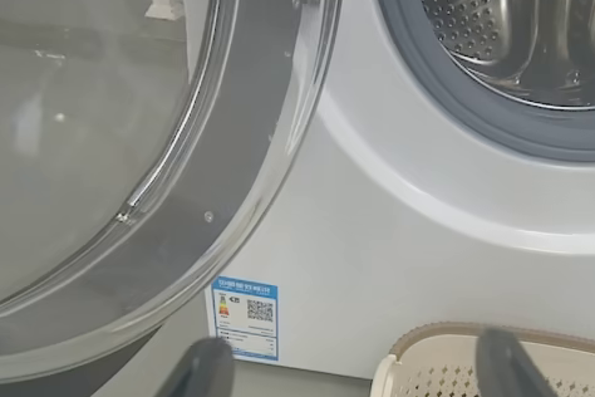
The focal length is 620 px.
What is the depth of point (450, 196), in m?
0.52
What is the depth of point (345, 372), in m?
0.64
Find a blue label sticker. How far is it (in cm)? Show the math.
Position in the image: (240, 297)
Endpoints: (212, 319), (276, 319)
Size in pixels = 276 − 212 = 64 px
Physical size ≈ 6.5 cm
Depth = focal length × physical size / size in pixels = 620 × 6.5 / 64 = 63.0 cm
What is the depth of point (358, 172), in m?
0.49
